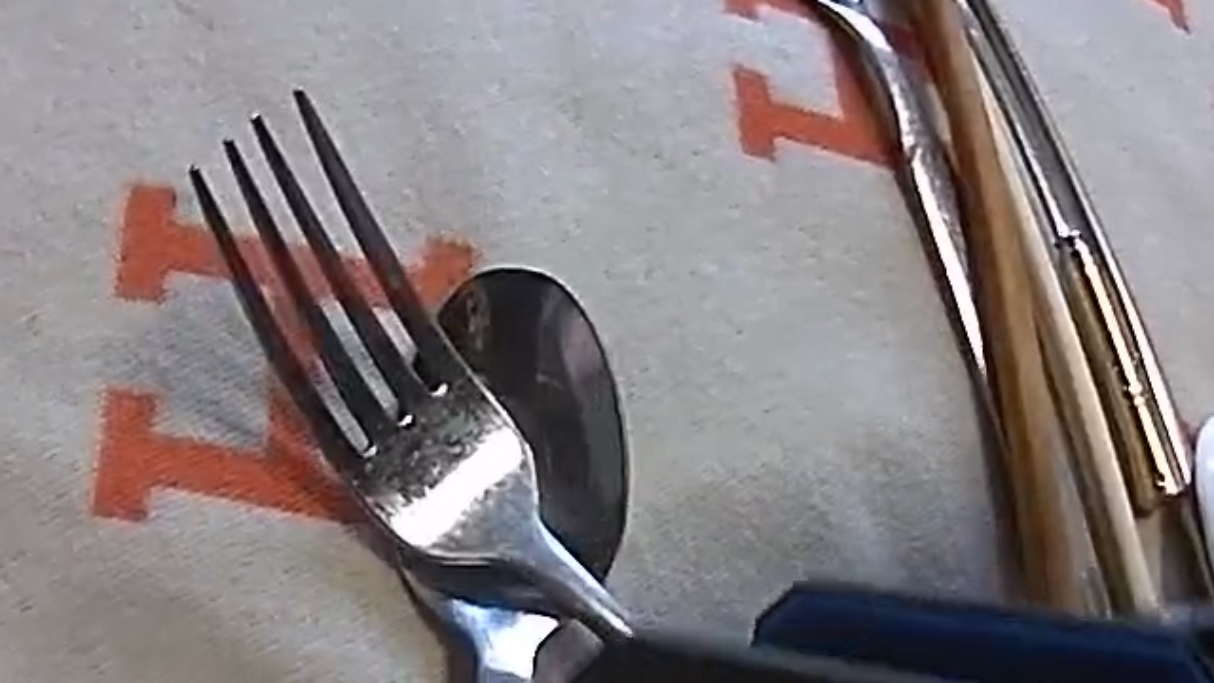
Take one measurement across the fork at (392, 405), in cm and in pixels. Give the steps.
True span ≈ 2.0 cm
Endpoints: (321, 451), (464, 361)
Span in the image = √((464 - 321)² + (451 - 361)²) = 169 px
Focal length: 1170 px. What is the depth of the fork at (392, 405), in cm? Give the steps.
Depth = focal length · true span / span in the image = 1170 · 2.0 / 169 = 13.8 cm
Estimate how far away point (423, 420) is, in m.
0.134
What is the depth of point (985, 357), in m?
0.163
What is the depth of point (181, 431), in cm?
12.8
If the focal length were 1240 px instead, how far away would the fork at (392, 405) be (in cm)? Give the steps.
Depth = focal length · true span / span in the image = 1240 · 2.0 / 169 = 14.7 cm
